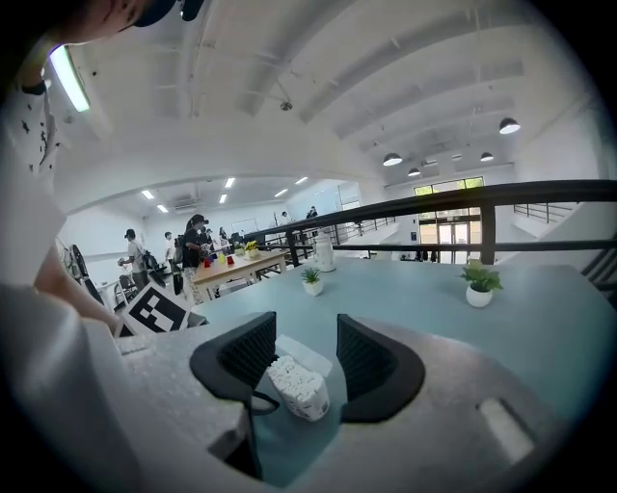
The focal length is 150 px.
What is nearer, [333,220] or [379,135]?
[333,220]

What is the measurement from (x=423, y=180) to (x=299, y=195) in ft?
17.32

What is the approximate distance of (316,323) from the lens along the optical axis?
1.083 ft

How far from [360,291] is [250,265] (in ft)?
3.23

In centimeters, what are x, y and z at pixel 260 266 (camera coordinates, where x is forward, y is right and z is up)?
(124.1, -38.9, -19.5)

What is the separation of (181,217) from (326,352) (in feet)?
23.50

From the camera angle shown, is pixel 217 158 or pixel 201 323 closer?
pixel 201 323

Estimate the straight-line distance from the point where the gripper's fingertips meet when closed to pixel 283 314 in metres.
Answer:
0.33

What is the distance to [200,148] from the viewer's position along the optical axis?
7.270ft

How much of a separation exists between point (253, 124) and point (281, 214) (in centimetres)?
350.3

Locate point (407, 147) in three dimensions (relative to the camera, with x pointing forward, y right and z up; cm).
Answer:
(401.5, 364.7, 344.4)

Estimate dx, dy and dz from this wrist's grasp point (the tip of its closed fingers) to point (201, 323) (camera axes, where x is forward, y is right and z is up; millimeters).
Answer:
(34, -118, -42)

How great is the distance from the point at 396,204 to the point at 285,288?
619 millimetres

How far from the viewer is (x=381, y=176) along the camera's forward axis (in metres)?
5.68

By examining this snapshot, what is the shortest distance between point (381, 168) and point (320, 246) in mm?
6831

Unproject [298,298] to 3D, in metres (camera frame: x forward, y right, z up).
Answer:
(0.466, -0.022, -0.183)

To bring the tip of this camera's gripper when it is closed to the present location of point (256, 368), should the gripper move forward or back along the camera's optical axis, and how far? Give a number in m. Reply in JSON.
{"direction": "back", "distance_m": 0.039}

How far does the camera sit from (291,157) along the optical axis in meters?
3.38

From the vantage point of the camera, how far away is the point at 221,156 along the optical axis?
249.6 centimetres

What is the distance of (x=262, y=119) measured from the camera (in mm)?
2748

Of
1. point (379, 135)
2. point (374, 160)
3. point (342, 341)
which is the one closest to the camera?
point (342, 341)

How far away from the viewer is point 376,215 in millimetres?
706

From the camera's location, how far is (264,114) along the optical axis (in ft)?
8.43

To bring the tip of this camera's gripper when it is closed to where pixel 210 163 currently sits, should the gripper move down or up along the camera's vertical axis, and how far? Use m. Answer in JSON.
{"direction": "up", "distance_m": 1.675}

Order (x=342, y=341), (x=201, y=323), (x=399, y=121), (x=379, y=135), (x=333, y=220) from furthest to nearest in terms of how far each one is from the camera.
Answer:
(x=379, y=135) > (x=399, y=121) > (x=333, y=220) > (x=201, y=323) > (x=342, y=341)

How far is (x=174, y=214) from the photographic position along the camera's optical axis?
15.742ft
